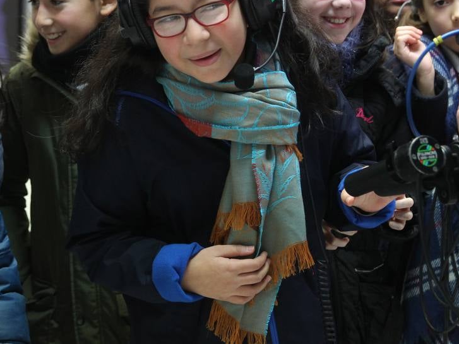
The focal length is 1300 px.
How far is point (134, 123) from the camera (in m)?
1.71
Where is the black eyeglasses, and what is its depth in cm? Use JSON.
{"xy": [197, 15], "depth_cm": 167.1}
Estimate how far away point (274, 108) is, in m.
1.70
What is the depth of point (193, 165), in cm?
171.0
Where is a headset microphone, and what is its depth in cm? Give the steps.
Pixel: (247, 68)
Opposite edges: (238, 88), (286, 0)
Size in pixels = sqrt((286 - 238)^2 + (88 - 0)^2) = 100 px
Real size: about 12.9 cm
Distance from the camera = focal length * real size / size in pixels = 1300 * 12.9 / 100 = 167.7 cm
